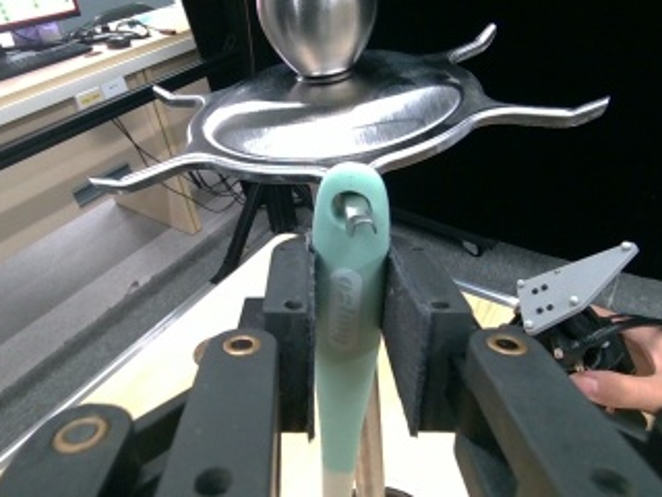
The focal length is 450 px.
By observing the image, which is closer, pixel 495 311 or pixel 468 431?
pixel 468 431

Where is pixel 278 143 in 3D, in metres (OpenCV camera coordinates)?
(-0.013, -0.025, 0.106)

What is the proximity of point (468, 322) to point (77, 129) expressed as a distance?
1.183m

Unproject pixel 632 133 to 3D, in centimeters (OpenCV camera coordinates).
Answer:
(77.1, -29.5, 119.8)

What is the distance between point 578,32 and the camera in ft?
3.622

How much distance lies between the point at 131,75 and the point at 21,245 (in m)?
0.639

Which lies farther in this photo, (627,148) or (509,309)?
(627,148)

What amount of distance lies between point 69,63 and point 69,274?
2.667ft

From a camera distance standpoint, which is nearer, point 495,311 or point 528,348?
point 528,348

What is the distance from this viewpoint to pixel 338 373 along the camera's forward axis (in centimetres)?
12.6

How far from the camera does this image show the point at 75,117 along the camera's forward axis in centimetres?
103.0

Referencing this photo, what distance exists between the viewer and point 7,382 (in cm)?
133.0

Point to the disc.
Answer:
[329,114]

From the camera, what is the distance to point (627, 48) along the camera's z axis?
1.081m

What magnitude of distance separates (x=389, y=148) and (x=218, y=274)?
158.4 cm

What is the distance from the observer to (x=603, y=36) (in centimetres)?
108.7

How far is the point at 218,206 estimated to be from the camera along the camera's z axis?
2043 millimetres

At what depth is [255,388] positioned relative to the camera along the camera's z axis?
0.061 m

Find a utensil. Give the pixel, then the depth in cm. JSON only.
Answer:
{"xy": [346, 311], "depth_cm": 10.7}
